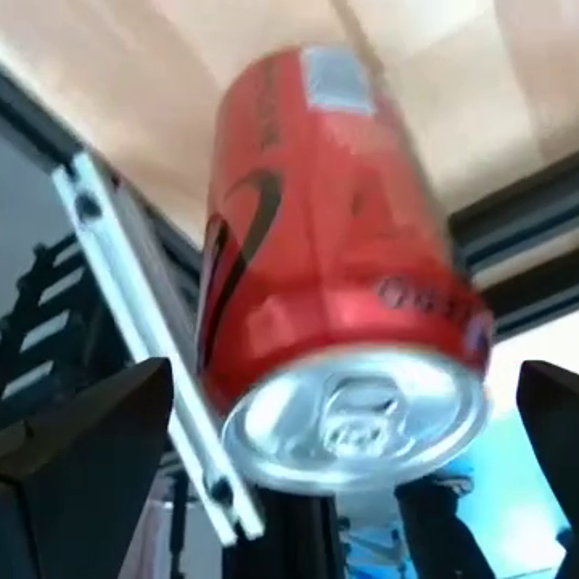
> I want to point straight at the red cola can at [346, 322]. In my camera view, up or down?
up
